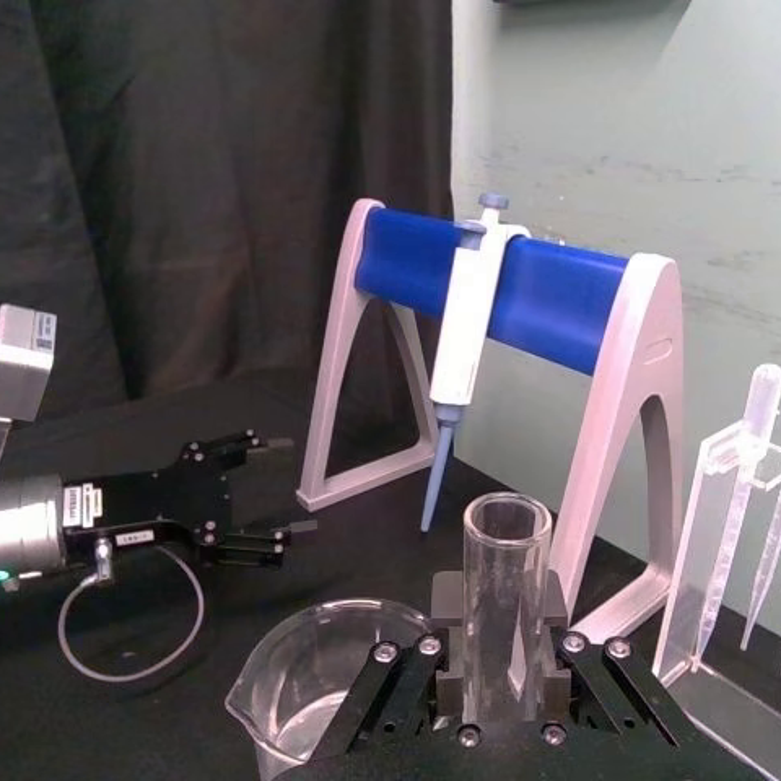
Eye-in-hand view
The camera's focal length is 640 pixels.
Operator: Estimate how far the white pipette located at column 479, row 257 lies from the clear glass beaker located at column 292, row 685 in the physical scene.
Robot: 10.4 in
